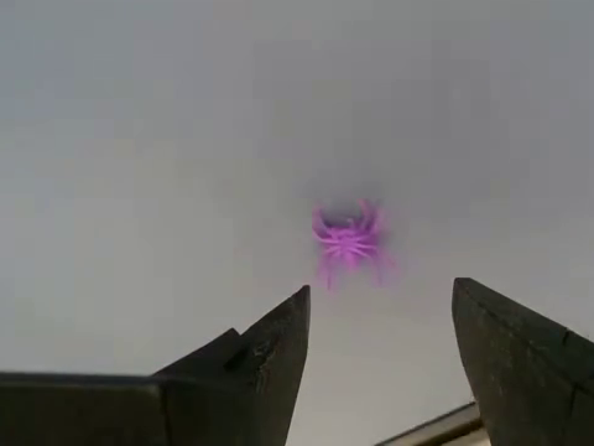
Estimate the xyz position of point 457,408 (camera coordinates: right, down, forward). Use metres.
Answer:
(0.070, 0.081, 0.168)

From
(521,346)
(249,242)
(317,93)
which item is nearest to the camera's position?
(521,346)

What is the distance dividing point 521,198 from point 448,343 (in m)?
0.065

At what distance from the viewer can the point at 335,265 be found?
14.8 cm

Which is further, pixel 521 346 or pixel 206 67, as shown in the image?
pixel 206 67

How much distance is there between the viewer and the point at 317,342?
16.4cm

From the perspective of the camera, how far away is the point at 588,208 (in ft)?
0.417

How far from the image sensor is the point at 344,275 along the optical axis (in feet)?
0.492

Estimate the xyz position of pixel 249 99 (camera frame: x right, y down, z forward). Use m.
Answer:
(-0.015, -0.039, 0.130)

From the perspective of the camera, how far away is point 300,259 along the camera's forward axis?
150mm

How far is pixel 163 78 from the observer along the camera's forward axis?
0.131 metres

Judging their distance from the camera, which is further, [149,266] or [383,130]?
[149,266]

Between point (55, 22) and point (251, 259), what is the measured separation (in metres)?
0.097

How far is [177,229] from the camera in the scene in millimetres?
152

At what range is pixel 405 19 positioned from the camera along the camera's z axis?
11.4 centimetres

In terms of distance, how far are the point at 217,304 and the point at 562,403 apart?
0.420ft

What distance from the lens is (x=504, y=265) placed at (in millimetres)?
140

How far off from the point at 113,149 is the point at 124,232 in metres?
0.031

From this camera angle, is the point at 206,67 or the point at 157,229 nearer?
the point at 206,67

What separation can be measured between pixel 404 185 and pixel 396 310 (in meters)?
0.051

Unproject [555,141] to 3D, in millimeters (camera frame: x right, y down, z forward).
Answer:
(82, -26, 120)

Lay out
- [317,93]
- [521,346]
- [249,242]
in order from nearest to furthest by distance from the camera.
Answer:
[521,346], [317,93], [249,242]

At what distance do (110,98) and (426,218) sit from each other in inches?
4.42
